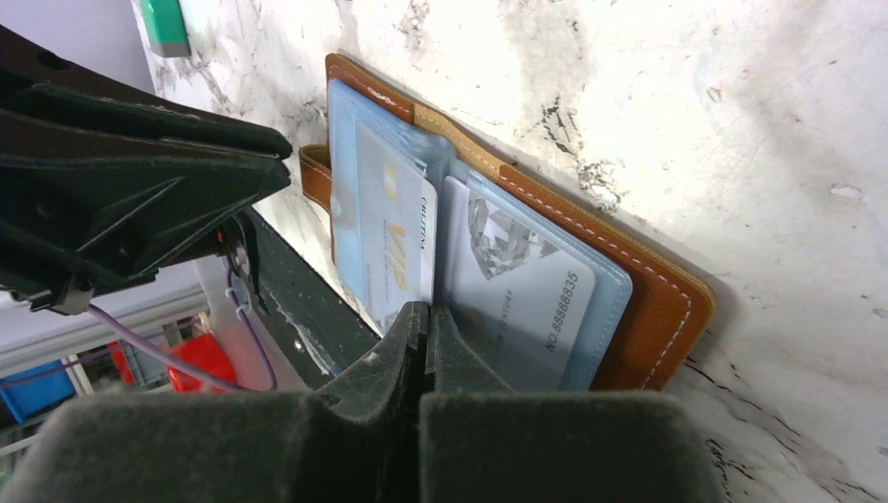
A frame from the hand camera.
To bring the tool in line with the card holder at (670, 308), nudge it right.
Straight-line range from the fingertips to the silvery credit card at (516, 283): 4 cm.
